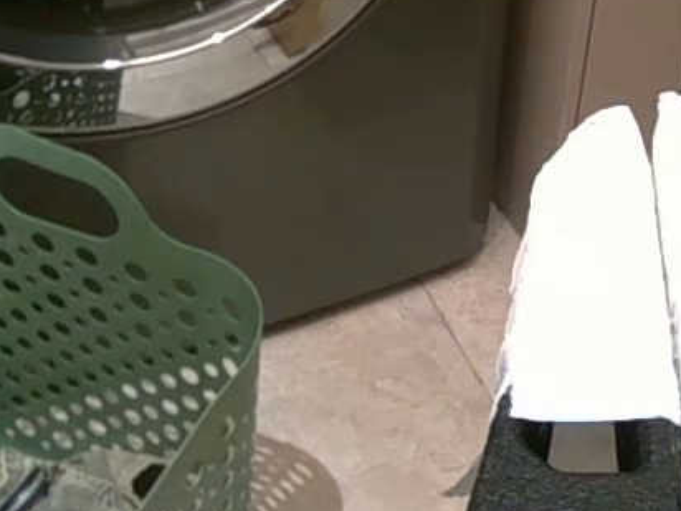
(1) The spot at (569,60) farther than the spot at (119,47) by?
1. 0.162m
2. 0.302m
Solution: 1
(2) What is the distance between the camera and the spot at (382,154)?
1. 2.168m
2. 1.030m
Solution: 2
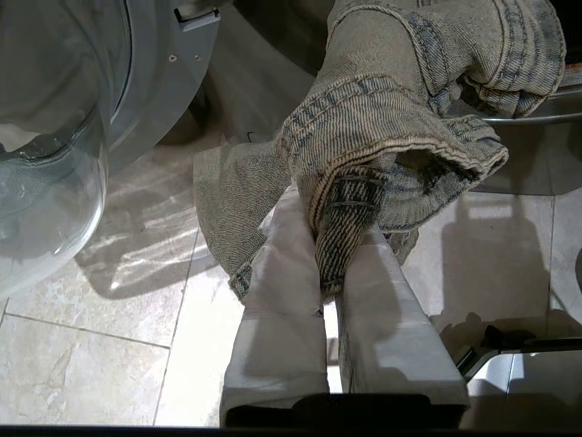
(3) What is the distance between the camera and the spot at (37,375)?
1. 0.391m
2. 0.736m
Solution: 2
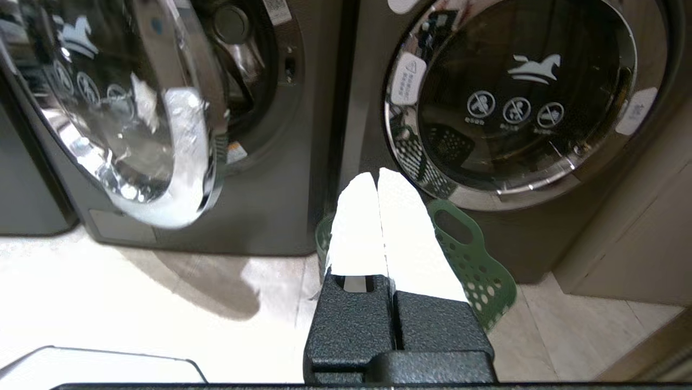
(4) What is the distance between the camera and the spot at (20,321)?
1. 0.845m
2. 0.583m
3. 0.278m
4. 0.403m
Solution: 1
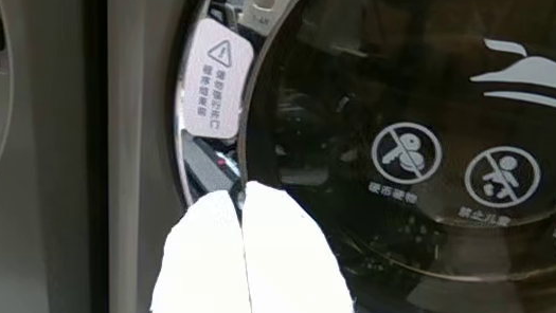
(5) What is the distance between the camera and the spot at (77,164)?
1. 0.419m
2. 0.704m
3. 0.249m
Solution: 2
